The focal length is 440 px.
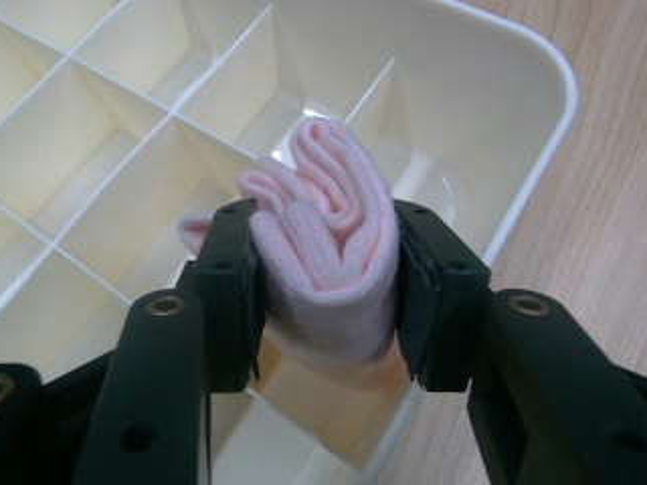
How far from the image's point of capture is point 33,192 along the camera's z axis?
186 mm

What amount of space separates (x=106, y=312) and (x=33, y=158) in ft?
0.241

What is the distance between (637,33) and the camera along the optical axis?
0.237 metres

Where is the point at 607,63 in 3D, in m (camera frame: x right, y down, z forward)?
(0.141, -0.090, 0.230)

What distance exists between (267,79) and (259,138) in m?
0.028

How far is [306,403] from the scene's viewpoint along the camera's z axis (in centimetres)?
16.4

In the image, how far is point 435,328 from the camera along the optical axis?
7.9 cm

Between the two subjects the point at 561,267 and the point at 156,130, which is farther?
the point at 561,267

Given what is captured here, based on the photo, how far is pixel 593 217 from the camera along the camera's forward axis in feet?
0.646

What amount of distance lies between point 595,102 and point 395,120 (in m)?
0.104

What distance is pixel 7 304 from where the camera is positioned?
134 millimetres

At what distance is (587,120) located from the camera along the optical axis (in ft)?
0.710

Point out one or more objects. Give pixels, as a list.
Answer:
- folded pink cloth (330,237)

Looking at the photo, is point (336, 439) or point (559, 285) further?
point (559, 285)

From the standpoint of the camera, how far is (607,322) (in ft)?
0.590

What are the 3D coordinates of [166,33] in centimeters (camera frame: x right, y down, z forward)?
(-7.8, -10.4, 20.9)

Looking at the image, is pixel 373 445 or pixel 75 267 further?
pixel 75 267

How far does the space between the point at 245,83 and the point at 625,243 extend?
17.5 cm
